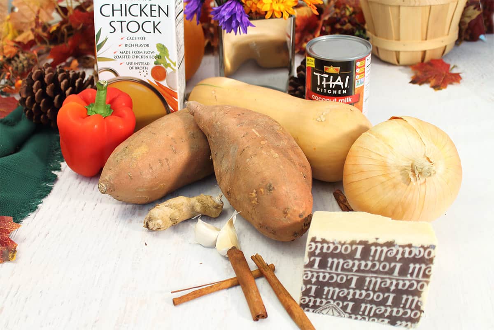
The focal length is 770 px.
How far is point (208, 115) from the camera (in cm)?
78.8
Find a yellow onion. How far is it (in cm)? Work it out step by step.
Pixel: (403, 170)
Opposite edges: (343, 172), (460, 168)
Span in the image = sqrt((460 - 343)^2 + (172 - 168)^2) = 117 px
True span ≈ 10.8 cm
Depth = focal length * true span / span in the image = 770 * 10.8 / 117 = 71.1 cm
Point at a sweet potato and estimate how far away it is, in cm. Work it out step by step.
Pixel: (258, 169)
Opposite edges: (195, 102), (303, 232)
Span in the image = sqrt((303 - 195)^2 + (232 - 102)^2) = 169 px
True span ≈ 16.2 cm
Depth = focal length * true span / span in the image = 770 * 16.2 / 169 = 73.8 cm
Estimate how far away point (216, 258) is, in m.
0.730
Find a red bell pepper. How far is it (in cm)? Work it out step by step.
Pixel: (94, 126)
Opposite edges: (71, 169), (115, 88)
Span in the image = sqrt((115 - 71)^2 + (169 - 88)^2) = 92 px
True span ≈ 9.9 cm
Depth = focal length * true span / span in the image = 770 * 9.9 / 92 = 82.9 cm
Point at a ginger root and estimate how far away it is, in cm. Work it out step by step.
Pixel: (182, 210)
Opposite edges: (145, 220), (220, 201)
Span in the image = sqrt((220 - 145)^2 + (220 - 201)^2) = 77 px
True span ≈ 7.8 cm
Depth = focal length * true span / span in the image = 770 * 7.8 / 77 = 78.0 cm
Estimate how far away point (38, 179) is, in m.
0.833
